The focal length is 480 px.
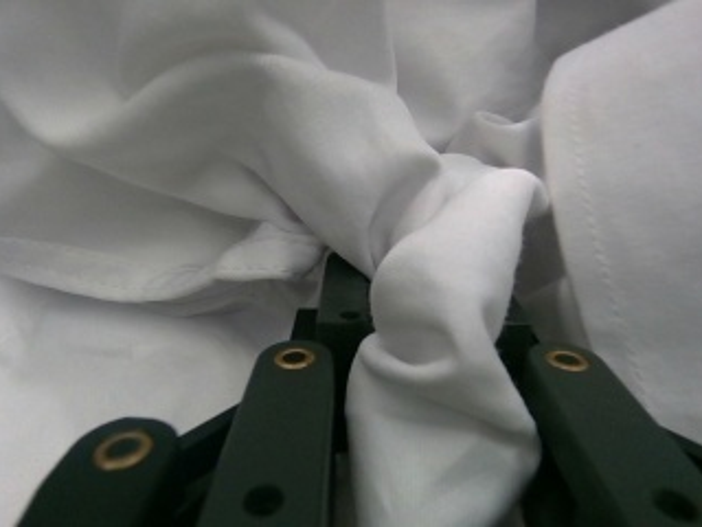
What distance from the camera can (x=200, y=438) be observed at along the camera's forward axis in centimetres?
6.4

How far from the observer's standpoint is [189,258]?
0.452 ft

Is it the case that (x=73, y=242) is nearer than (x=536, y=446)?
No

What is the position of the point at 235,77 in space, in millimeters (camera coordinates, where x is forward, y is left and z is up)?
(96, 23, 37)

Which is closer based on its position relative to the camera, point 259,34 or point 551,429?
point 551,429

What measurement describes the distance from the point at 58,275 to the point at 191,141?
6.9cm

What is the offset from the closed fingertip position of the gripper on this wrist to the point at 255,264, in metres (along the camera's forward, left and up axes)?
(0.003, 0.034, 0.007)

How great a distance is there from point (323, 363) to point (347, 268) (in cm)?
3.7

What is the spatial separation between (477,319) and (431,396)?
0.013 m

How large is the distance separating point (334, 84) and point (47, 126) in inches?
2.74

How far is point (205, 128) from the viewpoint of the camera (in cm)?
10.7

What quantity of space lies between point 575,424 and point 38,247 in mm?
152

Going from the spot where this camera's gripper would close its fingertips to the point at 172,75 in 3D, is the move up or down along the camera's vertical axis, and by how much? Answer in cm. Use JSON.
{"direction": "up", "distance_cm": 4.6}

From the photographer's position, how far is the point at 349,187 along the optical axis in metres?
0.096

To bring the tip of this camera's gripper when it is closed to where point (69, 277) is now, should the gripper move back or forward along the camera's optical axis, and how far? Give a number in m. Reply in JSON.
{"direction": "forward", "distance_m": 0.029}

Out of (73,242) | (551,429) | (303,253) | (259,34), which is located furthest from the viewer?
(73,242)

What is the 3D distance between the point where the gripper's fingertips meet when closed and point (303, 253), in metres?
0.024

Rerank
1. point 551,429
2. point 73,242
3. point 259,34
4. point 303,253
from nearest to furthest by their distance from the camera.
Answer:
point 551,429 → point 259,34 → point 303,253 → point 73,242

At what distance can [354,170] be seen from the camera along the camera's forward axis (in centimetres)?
9.6

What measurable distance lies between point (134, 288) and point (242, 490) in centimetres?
10.3

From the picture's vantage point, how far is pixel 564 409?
0.063 m

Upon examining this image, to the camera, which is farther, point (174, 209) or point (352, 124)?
point (174, 209)

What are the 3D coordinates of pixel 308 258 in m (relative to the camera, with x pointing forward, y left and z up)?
(0.116, 0.010, 0.001)

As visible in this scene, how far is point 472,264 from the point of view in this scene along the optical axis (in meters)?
0.072

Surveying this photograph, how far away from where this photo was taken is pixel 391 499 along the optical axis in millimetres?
65

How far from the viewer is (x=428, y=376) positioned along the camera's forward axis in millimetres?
68

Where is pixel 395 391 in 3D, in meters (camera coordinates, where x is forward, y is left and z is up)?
(0.072, -0.007, -0.019)
